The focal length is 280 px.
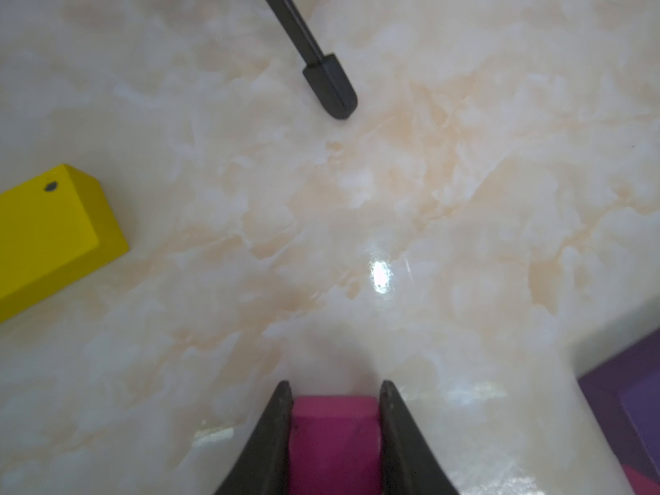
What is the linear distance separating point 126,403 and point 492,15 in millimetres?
208

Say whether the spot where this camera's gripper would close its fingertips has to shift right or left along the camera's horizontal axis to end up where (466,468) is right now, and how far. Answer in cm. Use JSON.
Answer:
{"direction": "right", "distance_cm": 4.6}

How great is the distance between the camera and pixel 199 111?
0.111 metres

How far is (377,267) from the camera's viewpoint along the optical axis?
0.348ft

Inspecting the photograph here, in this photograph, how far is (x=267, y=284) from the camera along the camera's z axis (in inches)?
4.09

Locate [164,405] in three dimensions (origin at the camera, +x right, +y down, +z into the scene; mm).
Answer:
(-56, 50, 98)

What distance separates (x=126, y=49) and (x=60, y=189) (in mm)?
62

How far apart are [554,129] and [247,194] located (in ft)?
0.434

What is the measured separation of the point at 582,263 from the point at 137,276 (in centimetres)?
17.2

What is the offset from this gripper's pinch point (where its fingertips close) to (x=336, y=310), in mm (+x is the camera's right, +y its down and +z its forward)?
(0, -26, 7)

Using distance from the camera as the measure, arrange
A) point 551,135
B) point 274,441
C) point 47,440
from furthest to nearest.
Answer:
1. point 551,135
2. point 47,440
3. point 274,441

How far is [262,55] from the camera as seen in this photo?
115mm

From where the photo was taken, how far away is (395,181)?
0.111 metres

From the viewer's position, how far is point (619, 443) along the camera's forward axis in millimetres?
97

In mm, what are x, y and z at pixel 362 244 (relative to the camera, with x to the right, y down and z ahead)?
(13, -1, 107)

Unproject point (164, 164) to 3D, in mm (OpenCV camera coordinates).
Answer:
(-63, -30, 108)

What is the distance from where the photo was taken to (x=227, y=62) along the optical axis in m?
0.114

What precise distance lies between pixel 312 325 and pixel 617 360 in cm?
11.5

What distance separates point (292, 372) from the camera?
0.100 m

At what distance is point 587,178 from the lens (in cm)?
11.4

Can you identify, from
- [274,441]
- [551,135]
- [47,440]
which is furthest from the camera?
[551,135]

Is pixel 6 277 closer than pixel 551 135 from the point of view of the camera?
Yes

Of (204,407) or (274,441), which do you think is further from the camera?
(204,407)

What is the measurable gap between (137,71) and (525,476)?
0.673 feet

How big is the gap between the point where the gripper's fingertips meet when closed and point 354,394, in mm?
7

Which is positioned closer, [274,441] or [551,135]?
[274,441]

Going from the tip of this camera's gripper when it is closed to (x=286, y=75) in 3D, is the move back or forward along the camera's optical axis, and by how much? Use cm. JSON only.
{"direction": "forward", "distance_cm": 1.8}
